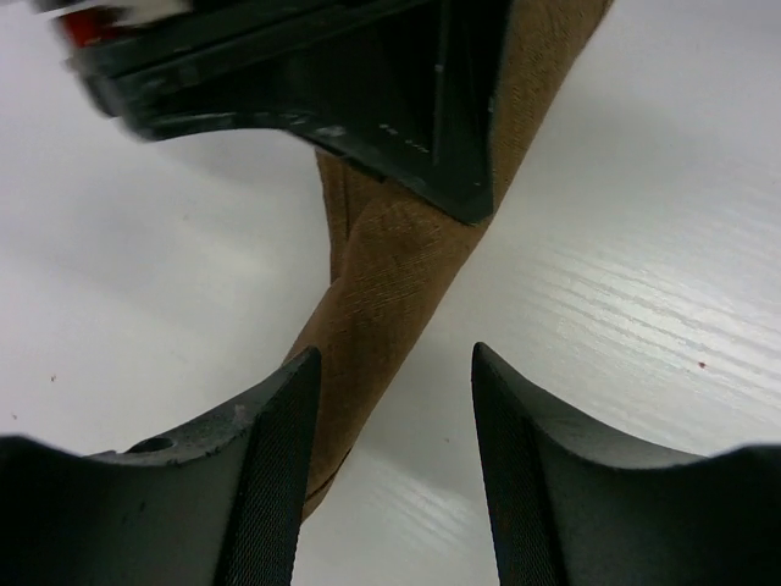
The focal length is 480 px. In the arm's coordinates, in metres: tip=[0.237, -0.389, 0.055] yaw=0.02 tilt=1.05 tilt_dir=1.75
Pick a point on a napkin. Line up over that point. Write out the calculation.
Napkin: at (391, 281)
Spot straight below the gripper: (424, 357)
Offset right in the image ~ -0.004 m
Offset up in the image ~ 0.026 m
Image right, in the arm's axes = (cos(yaw), sin(yaw)) = (cos(0.02), sin(0.02)) = (1.000, 0.020)
Image up, in the arm's axes = (-sin(yaw), cos(yaw)) = (-0.020, 1.000)
Move = offset right * image right + offset up * image up = -0.004 * (1.000, 0.020) + 0.026 * (-0.020, 1.000) = (-0.005, 0.026) m
Target = tip + move = (0.237, -0.389) + (-0.005, 0.026) = (0.232, -0.363) m
Length of the move = sqrt((-0.005)**2 + 0.026**2) = 0.026 m
Lined up before the move (within 0.02 m)? 0.026 >= 0.02, so no
